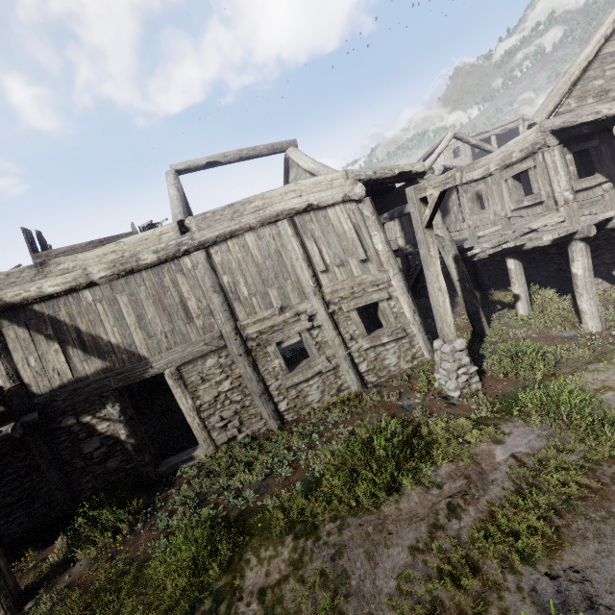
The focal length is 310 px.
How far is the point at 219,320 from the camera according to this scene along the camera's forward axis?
7.77m

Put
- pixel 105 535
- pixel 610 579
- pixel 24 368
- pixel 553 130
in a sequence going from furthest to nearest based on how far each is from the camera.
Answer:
pixel 553 130, pixel 24 368, pixel 105 535, pixel 610 579

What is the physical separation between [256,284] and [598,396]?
7423 mm

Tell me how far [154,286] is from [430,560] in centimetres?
742

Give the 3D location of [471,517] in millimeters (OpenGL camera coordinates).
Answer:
(2231, -2859, -4188)

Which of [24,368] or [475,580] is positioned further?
[24,368]

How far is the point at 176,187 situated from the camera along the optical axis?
1012 cm

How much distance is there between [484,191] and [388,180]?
693 centimetres

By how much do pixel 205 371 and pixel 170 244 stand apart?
3259mm

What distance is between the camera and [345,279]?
28.1 ft

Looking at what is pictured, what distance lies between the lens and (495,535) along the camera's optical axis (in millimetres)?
3824

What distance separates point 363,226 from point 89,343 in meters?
7.53

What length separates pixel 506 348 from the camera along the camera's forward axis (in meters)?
8.01

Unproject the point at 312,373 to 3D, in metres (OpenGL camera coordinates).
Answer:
(0.14, -1.78, -8.33)

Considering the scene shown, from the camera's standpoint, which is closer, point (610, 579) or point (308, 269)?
point (610, 579)

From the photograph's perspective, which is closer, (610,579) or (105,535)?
(610,579)

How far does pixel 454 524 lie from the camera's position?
13.7ft

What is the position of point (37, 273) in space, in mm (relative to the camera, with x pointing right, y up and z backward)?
(-6102, 772, -6961)

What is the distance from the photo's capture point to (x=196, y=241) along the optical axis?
764cm

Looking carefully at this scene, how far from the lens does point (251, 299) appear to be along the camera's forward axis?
316 inches

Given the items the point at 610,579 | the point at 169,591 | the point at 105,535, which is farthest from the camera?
the point at 105,535

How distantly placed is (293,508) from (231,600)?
1477 millimetres

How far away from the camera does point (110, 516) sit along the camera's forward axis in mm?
6121
